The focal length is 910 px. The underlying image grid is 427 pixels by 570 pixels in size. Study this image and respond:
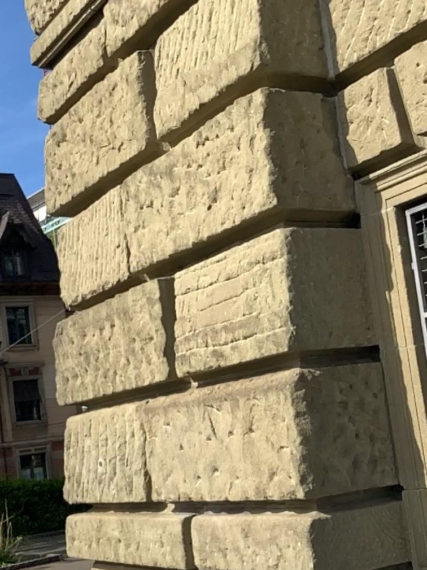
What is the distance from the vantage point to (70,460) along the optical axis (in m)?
4.57

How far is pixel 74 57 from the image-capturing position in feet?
14.7

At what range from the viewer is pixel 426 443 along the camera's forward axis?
3212 millimetres

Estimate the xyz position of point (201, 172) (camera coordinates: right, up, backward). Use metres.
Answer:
(-0.05, 0.44, -3.58)

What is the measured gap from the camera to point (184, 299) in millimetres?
3682

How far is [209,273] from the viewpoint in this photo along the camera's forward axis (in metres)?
3.55

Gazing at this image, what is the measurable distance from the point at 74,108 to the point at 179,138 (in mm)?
978

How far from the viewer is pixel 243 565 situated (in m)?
3.28

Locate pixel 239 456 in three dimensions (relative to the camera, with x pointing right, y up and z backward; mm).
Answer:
(96, -631, -3317)

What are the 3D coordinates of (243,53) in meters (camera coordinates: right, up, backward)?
(0.11, 0.87, -3.45)

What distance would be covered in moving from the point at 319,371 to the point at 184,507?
897 millimetres

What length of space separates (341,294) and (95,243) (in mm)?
1484

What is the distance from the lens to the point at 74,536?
4.51 meters

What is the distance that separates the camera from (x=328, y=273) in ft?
10.7

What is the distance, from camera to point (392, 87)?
3182mm

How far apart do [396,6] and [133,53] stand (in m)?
1.31
